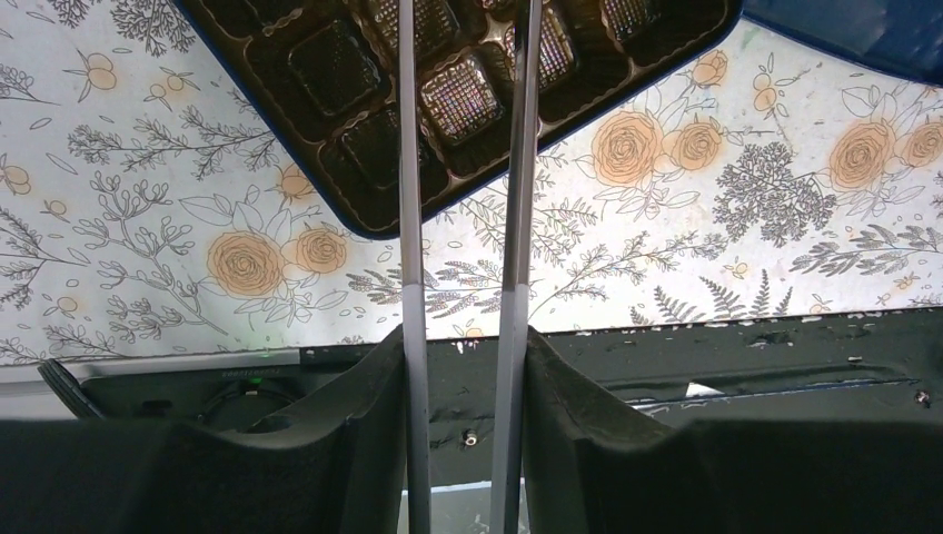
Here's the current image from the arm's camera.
What's the left-right separation from the fingertips to the brown cell tray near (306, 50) (cm)? Just the number. Use signs: + is right.
-6.2
Tell me how much farther the gripper must advance to line up with the brown cell tray. Measure in cm. Just the number.
9.9
